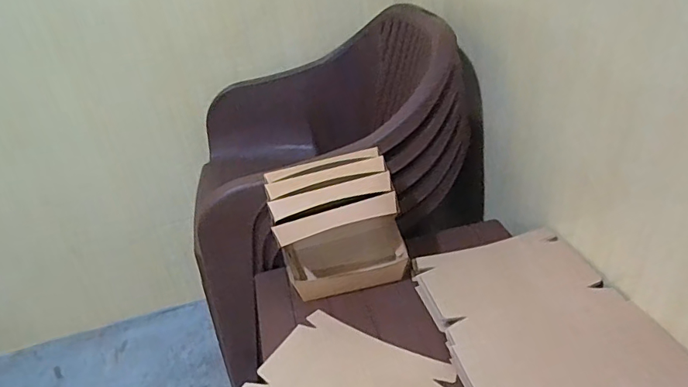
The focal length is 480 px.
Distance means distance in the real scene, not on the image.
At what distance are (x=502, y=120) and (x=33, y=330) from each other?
158.4 centimetres

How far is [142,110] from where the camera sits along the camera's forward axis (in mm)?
1331

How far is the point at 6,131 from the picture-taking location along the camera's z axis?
128.8 cm

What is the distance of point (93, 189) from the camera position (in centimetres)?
140.1

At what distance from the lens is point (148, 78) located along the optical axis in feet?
4.264

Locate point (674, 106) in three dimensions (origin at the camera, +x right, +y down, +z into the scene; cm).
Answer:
(35.9, -9.4, 53.9)

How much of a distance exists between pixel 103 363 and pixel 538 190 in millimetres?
1340

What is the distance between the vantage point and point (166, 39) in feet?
4.169

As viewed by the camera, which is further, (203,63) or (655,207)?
(203,63)

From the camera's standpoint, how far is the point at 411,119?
796 millimetres

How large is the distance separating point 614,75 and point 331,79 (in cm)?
71.6

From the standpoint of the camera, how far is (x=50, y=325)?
157.4 centimetres

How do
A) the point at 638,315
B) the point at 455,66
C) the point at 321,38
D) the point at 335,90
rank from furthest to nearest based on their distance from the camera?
the point at 321,38, the point at 335,90, the point at 455,66, the point at 638,315

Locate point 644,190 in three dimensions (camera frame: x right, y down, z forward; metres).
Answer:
(0.366, -0.003, 0.598)

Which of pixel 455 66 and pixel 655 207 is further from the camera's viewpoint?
pixel 455 66

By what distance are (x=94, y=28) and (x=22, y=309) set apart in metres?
0.944

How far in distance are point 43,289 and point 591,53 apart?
163.4 cm

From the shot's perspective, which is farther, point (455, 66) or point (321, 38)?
point (321, 38)

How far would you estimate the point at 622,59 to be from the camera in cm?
59.9

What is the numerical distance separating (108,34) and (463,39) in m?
0.877

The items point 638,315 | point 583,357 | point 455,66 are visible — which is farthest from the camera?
point 455,66

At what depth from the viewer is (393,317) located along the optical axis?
27.98 inches

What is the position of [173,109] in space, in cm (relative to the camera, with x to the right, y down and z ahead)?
(-46.9, -22.8, 133.6)
